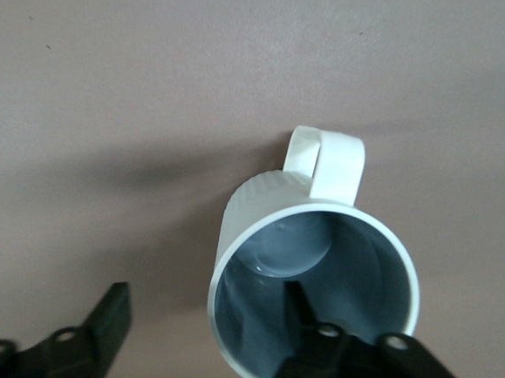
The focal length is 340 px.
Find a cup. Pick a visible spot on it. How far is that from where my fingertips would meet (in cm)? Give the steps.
Where the fingertips would meet: at (207, 293), depth ≈ 16.4 cm
Cup: at (294, 226), depth ≈ 21.0 cm
Ahead = object depth − fingertip depth = 21.0 − 16.4 = 4.6 cm
Right of the fingertips ≈ 5.1 cm
Down from the fingertips ≈ -2.5 cm
Distance = √(ahead² + right² + down²) = √(4.6² + 5.1² + (-2.5)²) = 7.3 cm
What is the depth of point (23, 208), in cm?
21.8
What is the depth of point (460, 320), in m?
0.229
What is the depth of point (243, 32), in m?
0.197
